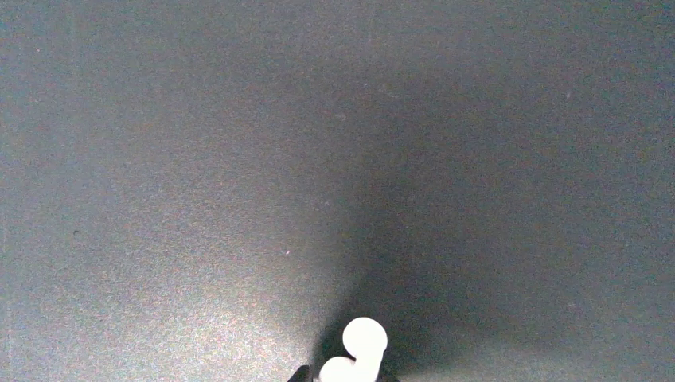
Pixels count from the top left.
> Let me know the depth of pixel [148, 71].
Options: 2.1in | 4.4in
4.4in
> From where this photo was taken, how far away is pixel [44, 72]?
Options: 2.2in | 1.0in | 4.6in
4.6in
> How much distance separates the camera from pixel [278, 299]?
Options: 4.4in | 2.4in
4.4in
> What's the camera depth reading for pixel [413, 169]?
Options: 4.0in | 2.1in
4.0in
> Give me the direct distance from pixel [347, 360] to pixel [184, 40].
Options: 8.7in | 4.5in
4.5in
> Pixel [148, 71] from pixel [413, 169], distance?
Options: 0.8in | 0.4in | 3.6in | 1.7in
3.6in
